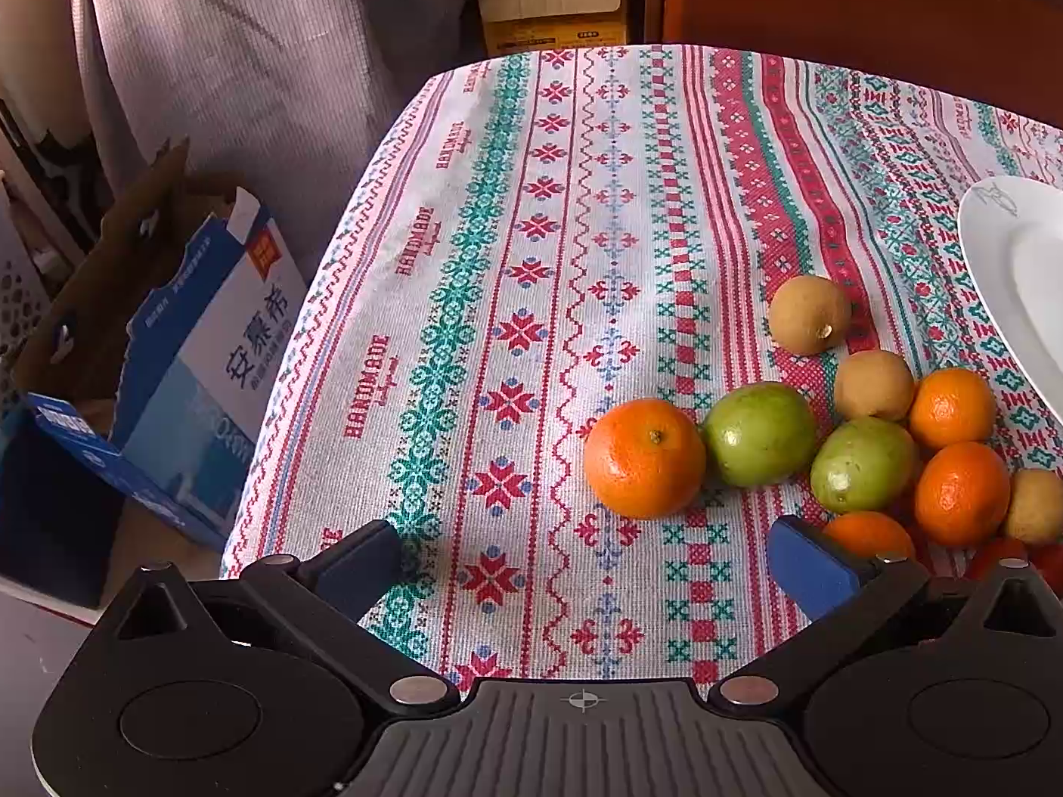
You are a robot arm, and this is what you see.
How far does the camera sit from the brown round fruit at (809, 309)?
~177 millimeters

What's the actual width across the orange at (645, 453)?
~32 millimeters

